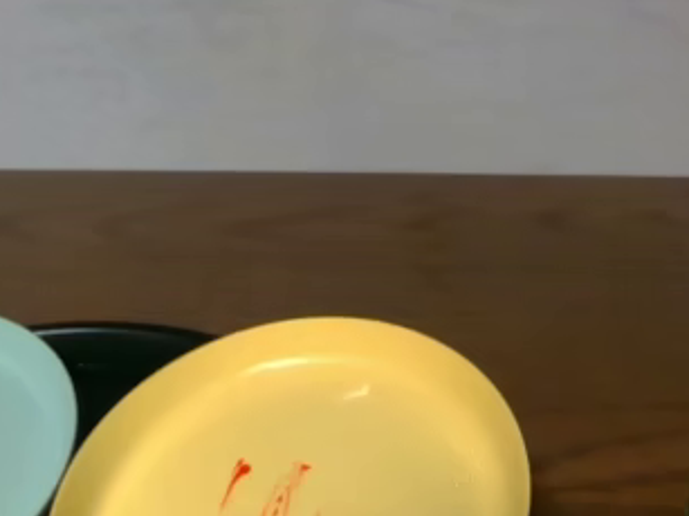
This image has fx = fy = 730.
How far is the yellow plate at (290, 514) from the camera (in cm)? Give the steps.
Real size ≈ 17.8 cm
Edge pixels: (57, 500), (528, 500)
Apparent size = 528 − 57 = 471 px
Depth = focal length × real size / apparent size = 730 × 17.8 / 471 = 27.6 cm
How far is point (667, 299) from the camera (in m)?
0.434
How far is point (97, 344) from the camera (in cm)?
39.3
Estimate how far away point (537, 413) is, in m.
0.354
